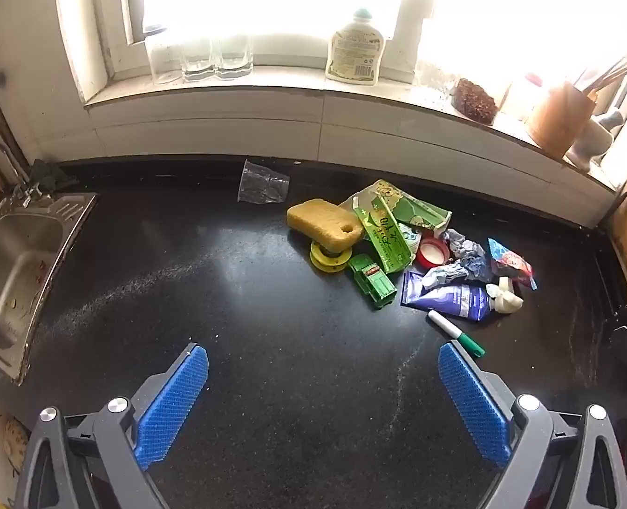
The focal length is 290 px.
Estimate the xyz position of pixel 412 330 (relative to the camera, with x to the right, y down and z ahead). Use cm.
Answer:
(12.9, 9.8, 34.7)

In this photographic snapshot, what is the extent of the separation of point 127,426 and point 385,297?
1.060 feet

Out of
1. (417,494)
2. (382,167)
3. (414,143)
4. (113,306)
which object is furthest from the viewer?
(382,167)

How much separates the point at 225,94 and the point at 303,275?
0.971ft

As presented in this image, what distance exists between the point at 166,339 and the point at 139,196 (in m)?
0.290

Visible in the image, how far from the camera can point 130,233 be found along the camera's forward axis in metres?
0.404

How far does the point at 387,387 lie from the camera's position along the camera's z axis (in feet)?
0.992

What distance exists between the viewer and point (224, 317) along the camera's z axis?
1.114ft

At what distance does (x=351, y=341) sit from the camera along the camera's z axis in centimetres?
33.4

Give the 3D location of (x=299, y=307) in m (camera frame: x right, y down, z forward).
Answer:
(-0.018, 0.066, 0.356)

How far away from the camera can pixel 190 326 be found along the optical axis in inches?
12.91

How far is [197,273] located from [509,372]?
0.467 metres

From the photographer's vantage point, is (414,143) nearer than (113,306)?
No

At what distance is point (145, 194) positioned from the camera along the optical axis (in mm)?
455

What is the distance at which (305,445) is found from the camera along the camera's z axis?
0.851 feet

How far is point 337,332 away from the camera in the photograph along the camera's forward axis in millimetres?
340

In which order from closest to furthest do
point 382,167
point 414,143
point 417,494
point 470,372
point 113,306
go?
point 470,372 → point 417,494 → point 113,306 → point 414,143 → point 382,167

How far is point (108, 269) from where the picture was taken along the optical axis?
0.361 m

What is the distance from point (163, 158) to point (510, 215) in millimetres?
680

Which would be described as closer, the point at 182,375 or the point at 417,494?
the point at 182,375

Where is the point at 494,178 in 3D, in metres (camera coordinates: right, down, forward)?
(0.323, -0.141, 0.427)

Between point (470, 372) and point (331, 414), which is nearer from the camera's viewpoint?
point (470, 372)

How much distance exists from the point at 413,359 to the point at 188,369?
29.8cm
